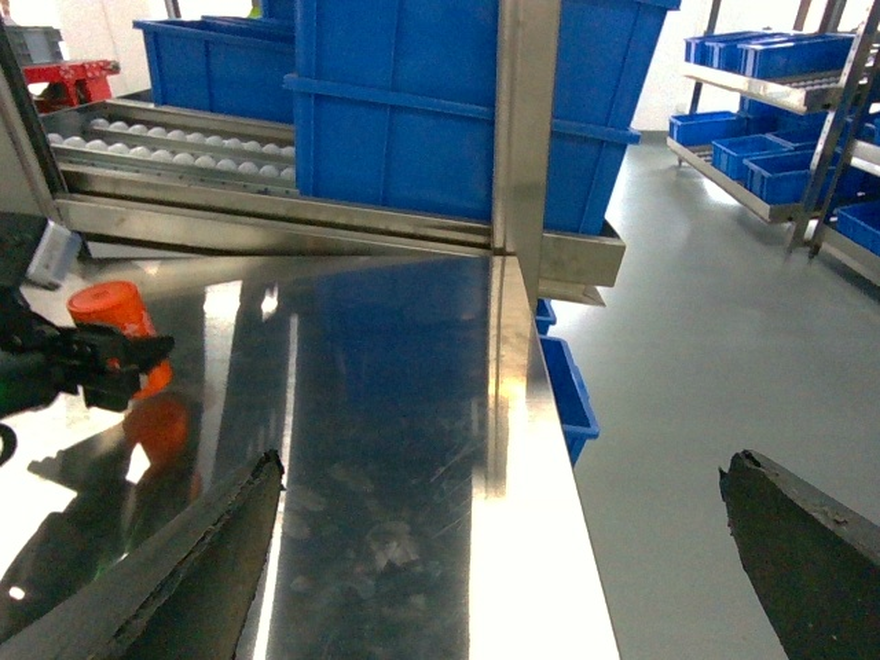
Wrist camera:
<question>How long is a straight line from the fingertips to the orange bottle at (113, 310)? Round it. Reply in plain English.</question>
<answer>roughly 40 centimetres</answer>
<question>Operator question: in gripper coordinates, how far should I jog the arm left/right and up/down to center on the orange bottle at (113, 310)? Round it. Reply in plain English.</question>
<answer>Move 26 centimetres to the left and 11 centimetres down.</answer>
